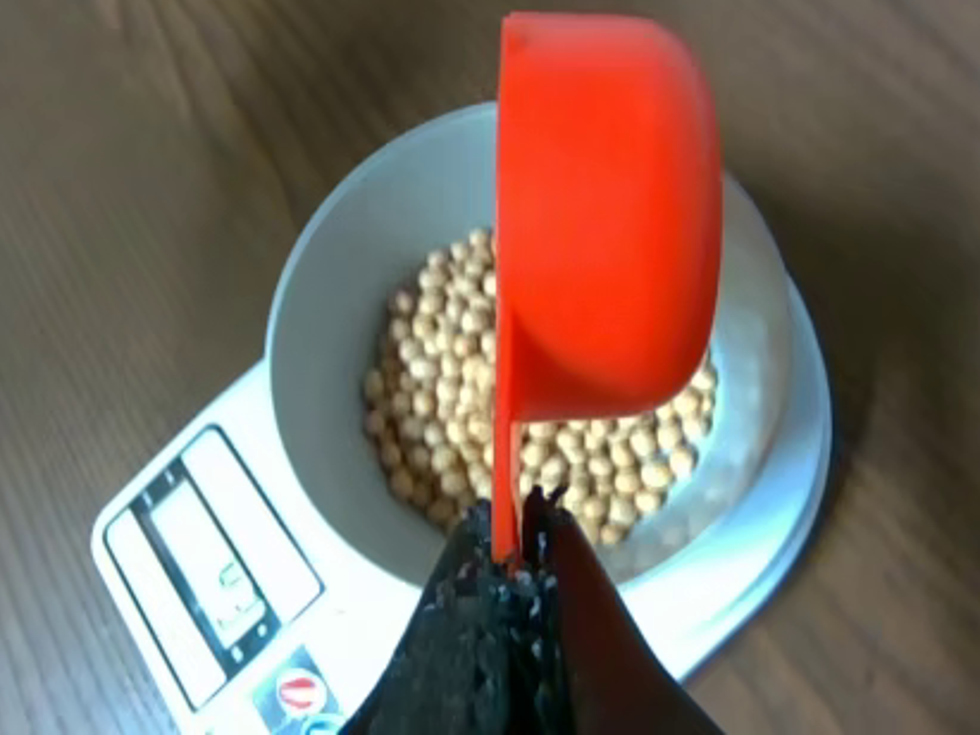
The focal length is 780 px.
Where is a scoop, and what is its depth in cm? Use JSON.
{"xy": [609, 170], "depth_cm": 9.4}
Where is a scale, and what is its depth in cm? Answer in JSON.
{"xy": [265, 614], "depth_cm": 22.9}
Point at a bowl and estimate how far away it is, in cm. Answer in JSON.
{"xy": [413, 199], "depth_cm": 21.0}
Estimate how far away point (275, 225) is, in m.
0.303
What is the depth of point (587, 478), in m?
0.196
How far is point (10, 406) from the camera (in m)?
0.298
